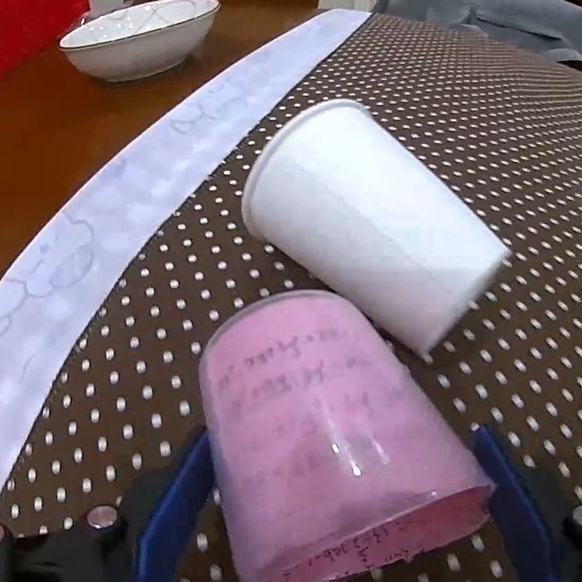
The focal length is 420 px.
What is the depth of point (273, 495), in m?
0.078
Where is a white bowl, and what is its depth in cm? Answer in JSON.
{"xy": [142, 38], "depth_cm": 27.1}
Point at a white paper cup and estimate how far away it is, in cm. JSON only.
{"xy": [374, 229], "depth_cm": 13.4}
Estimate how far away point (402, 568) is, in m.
0.118
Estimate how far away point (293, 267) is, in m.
0.186
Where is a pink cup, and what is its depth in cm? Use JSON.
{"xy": [333, 440], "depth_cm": 8.3}
